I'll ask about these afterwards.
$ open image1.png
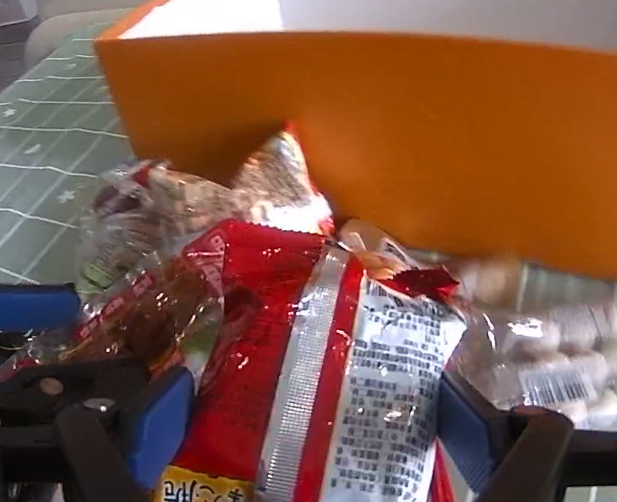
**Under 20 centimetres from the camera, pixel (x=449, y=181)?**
No

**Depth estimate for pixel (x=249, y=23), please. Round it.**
Around 41 centimetres

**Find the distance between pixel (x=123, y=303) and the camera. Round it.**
Around 21 centimetres

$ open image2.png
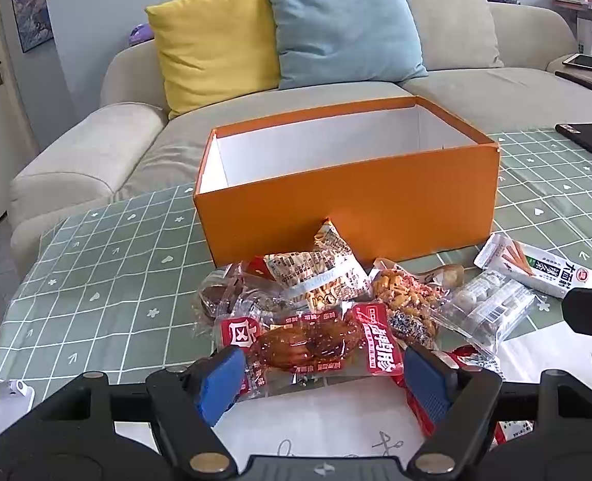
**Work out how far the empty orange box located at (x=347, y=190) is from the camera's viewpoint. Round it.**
Around 33 centimetres

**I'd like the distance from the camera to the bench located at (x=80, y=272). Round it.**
Around 47 centimetres

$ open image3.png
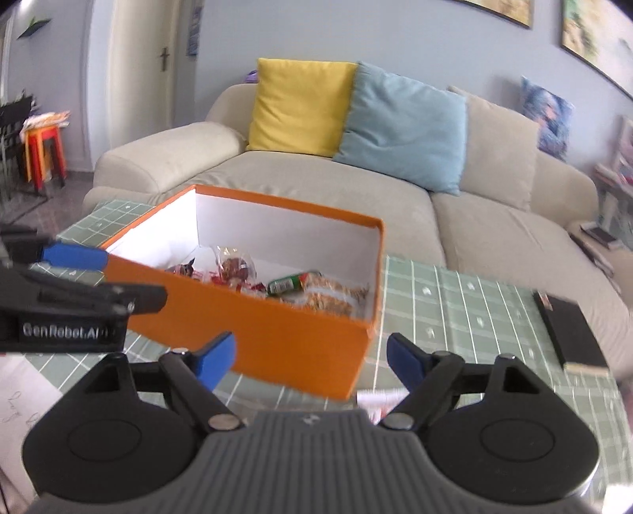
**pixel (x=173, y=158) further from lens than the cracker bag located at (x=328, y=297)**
Yes

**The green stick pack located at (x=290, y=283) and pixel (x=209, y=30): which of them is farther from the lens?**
Pixel (x=209, y=30)

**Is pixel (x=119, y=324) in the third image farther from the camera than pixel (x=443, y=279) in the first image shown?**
No

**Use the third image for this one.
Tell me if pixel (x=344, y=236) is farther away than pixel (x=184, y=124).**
No

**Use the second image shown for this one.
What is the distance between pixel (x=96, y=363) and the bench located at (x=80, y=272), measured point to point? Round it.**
Around 19 centimetres

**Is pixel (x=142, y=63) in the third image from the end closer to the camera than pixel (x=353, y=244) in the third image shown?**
Yes

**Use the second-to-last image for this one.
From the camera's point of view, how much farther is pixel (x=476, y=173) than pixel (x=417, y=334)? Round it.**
Around 5 centimetres

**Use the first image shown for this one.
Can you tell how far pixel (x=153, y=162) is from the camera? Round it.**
Around 31 centimetres

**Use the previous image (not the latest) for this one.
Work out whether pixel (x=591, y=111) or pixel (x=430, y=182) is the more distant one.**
Pixel (x=591, y=111)

